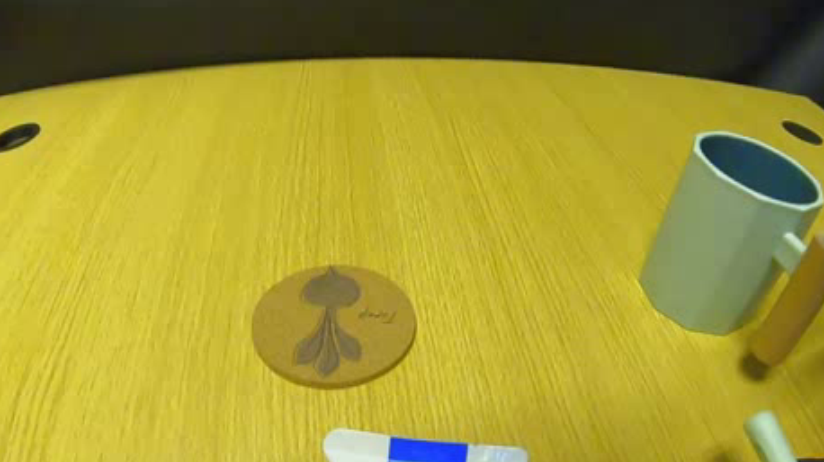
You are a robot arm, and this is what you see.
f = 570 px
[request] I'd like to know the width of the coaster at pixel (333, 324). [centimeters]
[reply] ~7.9 centimeters.
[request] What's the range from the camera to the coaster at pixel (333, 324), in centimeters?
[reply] ~27.9 centimeters.
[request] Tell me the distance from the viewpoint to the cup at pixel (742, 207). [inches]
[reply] ~9.2 inches.
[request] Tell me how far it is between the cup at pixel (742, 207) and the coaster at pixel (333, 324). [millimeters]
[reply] ~206 millimeters.
